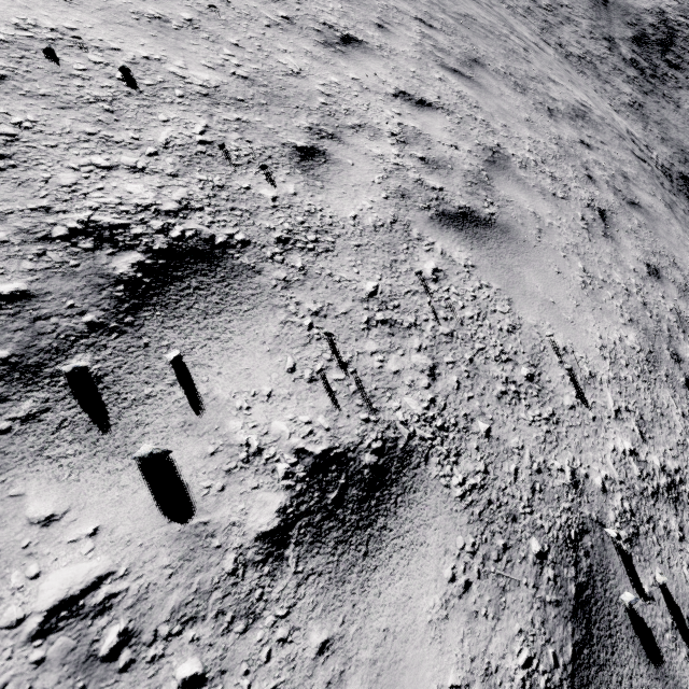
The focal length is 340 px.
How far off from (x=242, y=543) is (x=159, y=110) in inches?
82.1

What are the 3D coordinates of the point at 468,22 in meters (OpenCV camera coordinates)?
(3.05, -7.91, 8.45)

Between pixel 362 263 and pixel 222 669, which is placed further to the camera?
pixel 362 263

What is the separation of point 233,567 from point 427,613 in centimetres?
65

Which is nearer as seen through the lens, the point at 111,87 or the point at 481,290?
the point at 111,87

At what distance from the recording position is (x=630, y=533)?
1.79 m

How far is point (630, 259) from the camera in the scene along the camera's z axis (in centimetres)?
457

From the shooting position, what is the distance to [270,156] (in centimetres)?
203

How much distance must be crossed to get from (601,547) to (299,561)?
1519mm

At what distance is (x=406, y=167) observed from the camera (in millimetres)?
2832

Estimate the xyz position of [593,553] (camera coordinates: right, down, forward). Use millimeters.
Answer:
(1149, 966, 1589)

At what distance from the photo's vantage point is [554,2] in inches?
1184

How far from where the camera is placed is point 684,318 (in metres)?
4.50

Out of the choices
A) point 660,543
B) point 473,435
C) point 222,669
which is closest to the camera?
point 222,669

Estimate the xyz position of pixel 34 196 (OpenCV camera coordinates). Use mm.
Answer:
(-1093, -523, 1217)

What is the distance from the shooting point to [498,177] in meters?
3.73

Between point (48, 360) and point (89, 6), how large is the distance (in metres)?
2.42

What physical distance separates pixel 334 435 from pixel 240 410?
1.16 feet

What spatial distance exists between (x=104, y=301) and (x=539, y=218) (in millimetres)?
4033

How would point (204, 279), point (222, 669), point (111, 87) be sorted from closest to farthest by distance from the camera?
point (222, 669) → point (204, 279) → point (111, 87)

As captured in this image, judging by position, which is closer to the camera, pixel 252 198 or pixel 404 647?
pixel 404 647

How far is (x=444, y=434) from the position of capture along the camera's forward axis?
5.01 feet

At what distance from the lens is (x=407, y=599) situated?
43.5 inches
